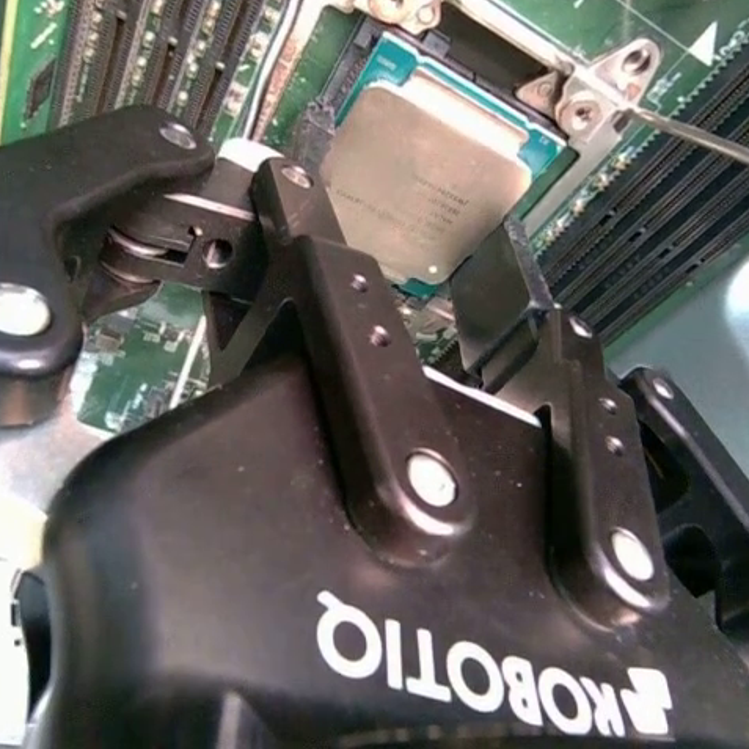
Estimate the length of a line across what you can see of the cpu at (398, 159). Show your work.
Actual span ~ 4.0 cm
Endpoints: (340, 123), (498, 222)
Span in pixels = sqrt((498 - 340)**2 + (222 - 123)**2) = 186 px
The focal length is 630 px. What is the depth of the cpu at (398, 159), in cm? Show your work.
Depth = focal length * actual span / span in pixels = 630 * 4.0 / 186 = 13.5 cm
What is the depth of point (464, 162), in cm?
13.1
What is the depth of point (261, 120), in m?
0.138
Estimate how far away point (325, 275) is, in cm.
8.0
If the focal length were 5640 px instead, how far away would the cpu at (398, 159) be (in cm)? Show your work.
Depth = focal length * actual span / span in pixels = 5640 * 4.0 / 186 = 121.3 cm
